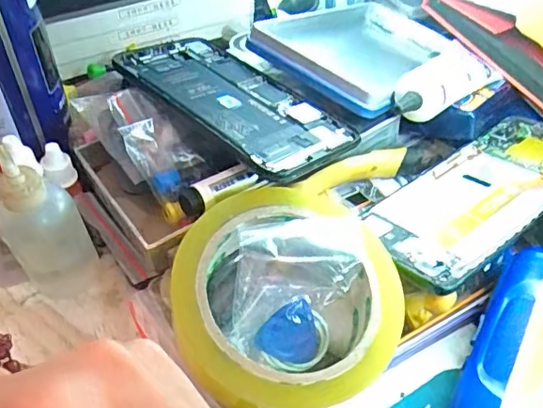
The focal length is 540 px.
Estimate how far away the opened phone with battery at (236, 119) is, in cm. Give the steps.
Opposite edges: (144, 46), (326, 165)
Real size ≈ 12.6 cm
Size in the image = √((326 − 144)² + (165 − 46)²) = 217 px
Depth = focal length × real size / size in the image = 540 × 12.6 / 217 = 31.4 cm
